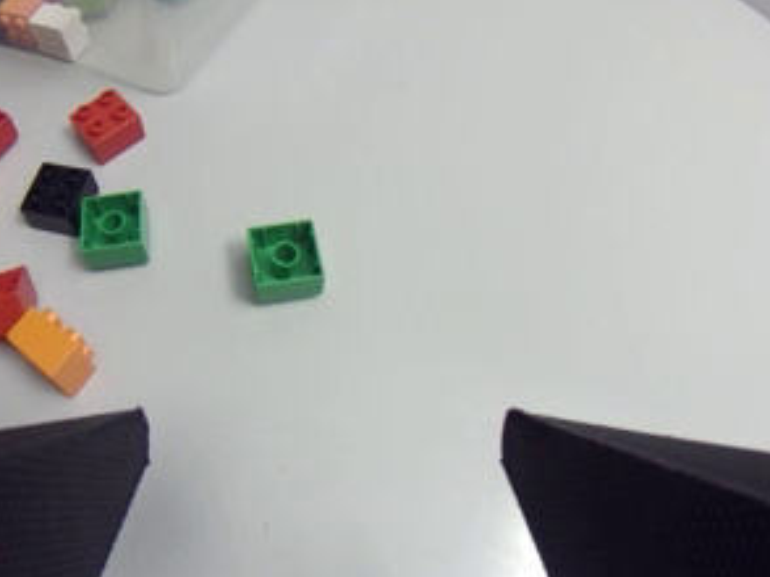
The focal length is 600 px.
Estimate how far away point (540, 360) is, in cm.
28.2
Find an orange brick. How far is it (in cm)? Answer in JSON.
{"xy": [51, 344], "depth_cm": 23.7}
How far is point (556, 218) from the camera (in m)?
0.322
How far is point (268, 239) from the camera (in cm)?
28.7
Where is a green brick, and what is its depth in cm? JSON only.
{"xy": [289, 276], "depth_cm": 28.2}
